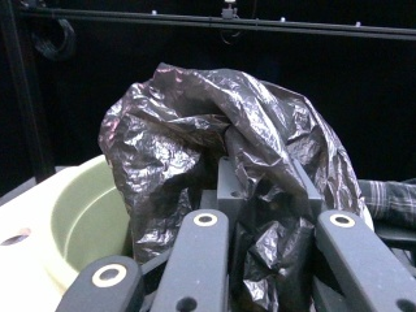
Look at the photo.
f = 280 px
| range to the surface at x=8, y=94 (centimeters) | 145 |
| the surface at x=160, y=212 camera range (centimeters) | 12 |
| closest to lens, the bin at x=82, y=220 or the surface at x=237, y=13 | bin at x=82, y=220 |
| sensor-to-surface at x=382, y=134 distance (centimeters) | 125 |
| Euclidean distance the bin at x=82, y=220 to the surface at x=237, y=13 (centimeters) | 117 |
| the surface at x=40, y=103 camera depth (centimeters) | 156 |
| the surface at x=40, y=103 to the surface at x=8, y=94 dist (centimeters) | 14 |
